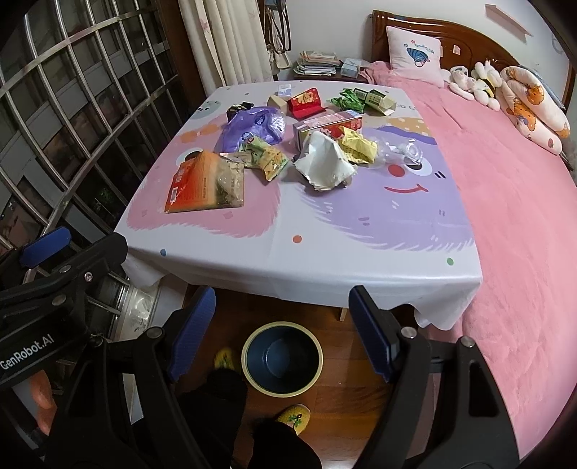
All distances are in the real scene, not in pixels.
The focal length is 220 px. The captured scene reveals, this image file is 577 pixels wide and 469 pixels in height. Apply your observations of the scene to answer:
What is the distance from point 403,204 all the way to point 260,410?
2.966 feet

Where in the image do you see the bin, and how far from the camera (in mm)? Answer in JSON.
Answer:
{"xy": [282, 359], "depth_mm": 807}

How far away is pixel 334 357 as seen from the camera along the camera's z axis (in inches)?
31.02

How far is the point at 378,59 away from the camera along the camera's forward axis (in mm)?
1170

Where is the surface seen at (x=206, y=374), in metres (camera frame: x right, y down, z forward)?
(-0.318, 0.640, 0.782)

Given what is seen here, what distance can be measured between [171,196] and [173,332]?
0.386m

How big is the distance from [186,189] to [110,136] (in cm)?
50.7

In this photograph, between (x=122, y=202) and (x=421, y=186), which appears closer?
(x=421, y=186)

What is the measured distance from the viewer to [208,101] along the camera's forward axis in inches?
26.47

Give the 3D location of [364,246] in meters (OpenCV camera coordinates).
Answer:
(0.122, 0.028, 0.306)

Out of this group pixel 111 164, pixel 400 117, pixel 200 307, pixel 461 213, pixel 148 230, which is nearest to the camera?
pixel 200 307

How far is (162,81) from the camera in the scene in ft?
2.471

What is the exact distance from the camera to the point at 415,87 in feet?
2.974

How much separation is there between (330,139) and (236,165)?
0.184 m

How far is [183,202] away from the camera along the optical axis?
39.2 centimetres

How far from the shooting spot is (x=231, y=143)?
428mm

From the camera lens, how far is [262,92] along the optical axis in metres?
0.641

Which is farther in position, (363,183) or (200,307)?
(363,183)

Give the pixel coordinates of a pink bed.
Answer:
(505, 180)
